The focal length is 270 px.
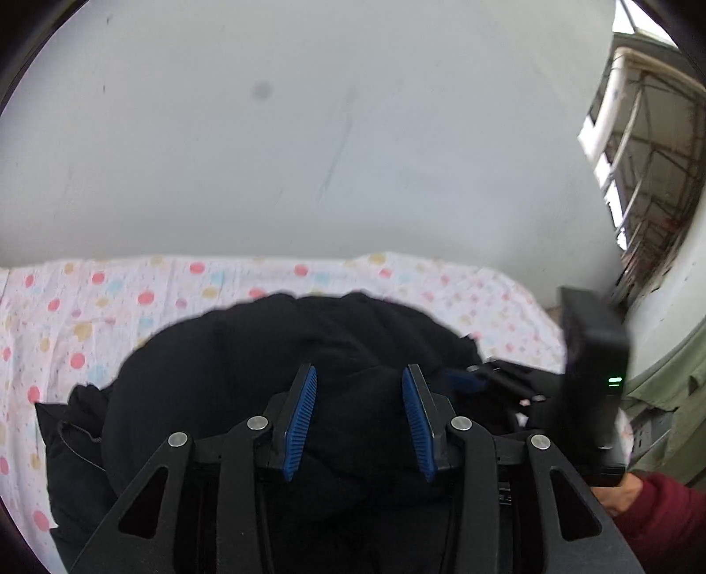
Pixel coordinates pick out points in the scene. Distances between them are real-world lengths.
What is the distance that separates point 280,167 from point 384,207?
0.222m

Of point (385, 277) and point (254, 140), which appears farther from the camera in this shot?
point (385, 277)

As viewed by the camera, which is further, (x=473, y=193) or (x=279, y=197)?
(x=473, y=193)

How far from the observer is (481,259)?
2.441 feet

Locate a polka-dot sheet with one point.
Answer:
(110,300)

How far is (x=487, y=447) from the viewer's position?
6.0 centimetres

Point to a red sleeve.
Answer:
(662, 507)

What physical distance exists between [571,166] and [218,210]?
105.4 centimetres

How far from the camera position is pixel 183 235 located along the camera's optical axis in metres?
0.402

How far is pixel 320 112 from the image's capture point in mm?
363

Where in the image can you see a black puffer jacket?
(247, 375)

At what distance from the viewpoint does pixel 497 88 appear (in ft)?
1.292

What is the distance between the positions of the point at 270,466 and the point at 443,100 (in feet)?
1.924

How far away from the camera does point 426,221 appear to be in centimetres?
58.0

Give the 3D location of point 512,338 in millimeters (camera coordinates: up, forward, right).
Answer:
(-87, 534, 351)

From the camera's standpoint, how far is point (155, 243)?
38.8cm

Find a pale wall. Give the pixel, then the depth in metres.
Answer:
(309, 132), 0.380 metres

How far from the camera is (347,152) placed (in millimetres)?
425

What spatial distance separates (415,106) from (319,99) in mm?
183

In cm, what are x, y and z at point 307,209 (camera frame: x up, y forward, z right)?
(16.4, 46.7, -8.9)

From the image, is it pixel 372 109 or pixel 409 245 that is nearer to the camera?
pixel 372 109
